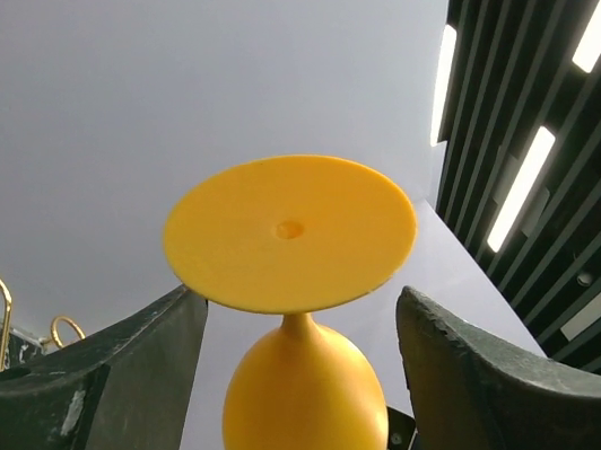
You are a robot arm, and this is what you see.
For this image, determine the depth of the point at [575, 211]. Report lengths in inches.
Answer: 95.2 inches
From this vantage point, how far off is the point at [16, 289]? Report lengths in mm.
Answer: 835 millimeters
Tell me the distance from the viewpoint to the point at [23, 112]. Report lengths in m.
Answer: 0.596 meters
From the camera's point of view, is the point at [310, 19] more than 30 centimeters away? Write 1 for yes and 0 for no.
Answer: 1
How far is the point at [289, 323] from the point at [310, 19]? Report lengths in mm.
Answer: 603 millimeters
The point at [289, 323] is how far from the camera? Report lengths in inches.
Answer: 6.5 inches
